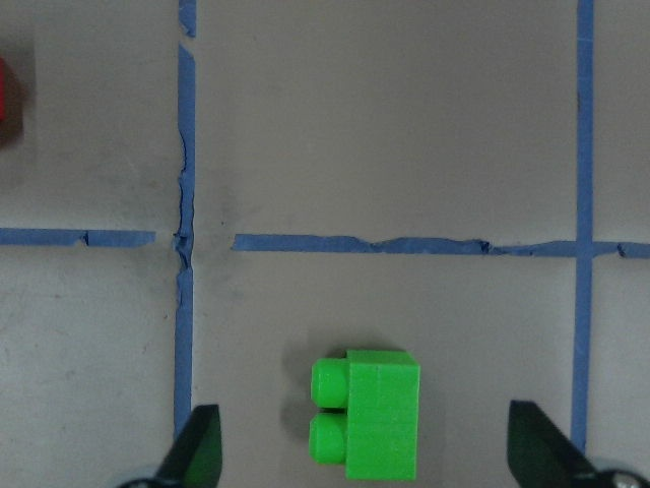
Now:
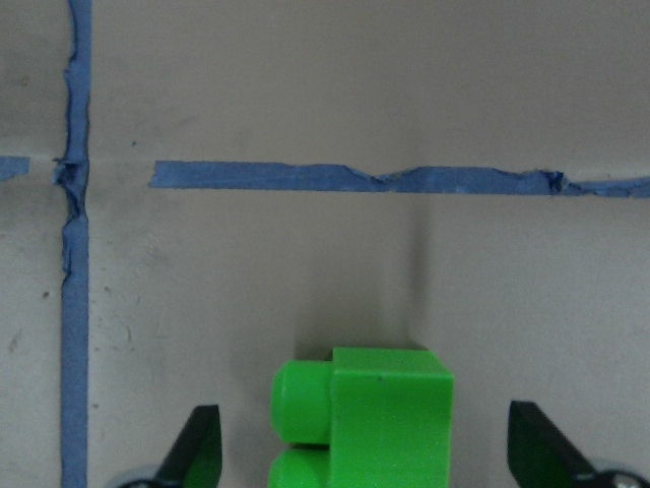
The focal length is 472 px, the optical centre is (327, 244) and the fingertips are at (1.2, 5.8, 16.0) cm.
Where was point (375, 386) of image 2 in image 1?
[373, 373]
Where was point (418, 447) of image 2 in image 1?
[399, 409]
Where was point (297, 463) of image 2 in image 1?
[327, 420]
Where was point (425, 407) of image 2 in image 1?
[403, 385]
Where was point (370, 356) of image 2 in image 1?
[370, 355]
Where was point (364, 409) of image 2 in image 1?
[367, 386]
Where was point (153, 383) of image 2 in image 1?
[233, 373]
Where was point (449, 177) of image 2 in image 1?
[419, 243]
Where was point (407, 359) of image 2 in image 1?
[393, 356]
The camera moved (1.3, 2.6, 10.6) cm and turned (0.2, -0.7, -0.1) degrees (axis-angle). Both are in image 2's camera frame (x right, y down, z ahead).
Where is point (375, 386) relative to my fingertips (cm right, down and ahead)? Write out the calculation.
Match in image 1: (373, 373)
Lens distortion: small
With the camera's turn undone = (373, 373) rotated by (-0.2, 0.7, 0.1) degrees = (379, 375)
Disparity in y = 375 − 386 = -11 px
Pixels from centre = 375 − 244 = 131 px
Depth = (focal length × move down − pixels from centre × move ahead) / disparity = (472 × 2.6 − 131 × 10.6) / (-11) = (1227.2 − 1388.6) / (-11) = -161.4 / (-11) = 14.7 cm
Right of the camera = (x − centre x) × depth / focal length = (375 − 327) × 14.7 / 472 = 1.5 cm
Down from the camera = (y − centre y) × depth / focal length = (386 − 244) × 14.7 / 472 = 4.4 cm
From the fingertips = (right, down, depth) − fingertips = (1.5, 4.4, 14.7) − (1.2, 5.8, 16.0) = (0.3, -1.4, -1.3) cm
Between the fingers? maybe
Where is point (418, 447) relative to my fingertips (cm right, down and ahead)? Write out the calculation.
Match in image 1: (399, 409)
Lens distortion: small
With the camera's turn undone = (399, 409) rotated by (-0.2, 0.7, 0.1) degrees = (405, 411)
Disparity in y = 411 − 447 = -36 px
Pixels from centre = 411 − 244 = 167 px
Depth = (focal length × move down − pixels from centre × move ahead) / disparity = (472 × 2.6 − 167 × 10.6) / (-36) = (1227.2 − 1770.2) / (-36) = -543 / (-36) = 15.1 cm
Right of the camera = (x − centre x) × depth / focal length = (418 − 327) × 15.1 / 472 = 2.9 cm
Down from the camera = (y − centre y) × depth / focal length = (447 − 244) × 15.1 / 472 = 6.5 cm
From the fingertips = (right, down, depth) − fingertips = (2.9, 6.5, 15.1) − (1.2, 5.8, 16.0) = (1.7, 0.7, -0.9) cm
Between the fingers? yes
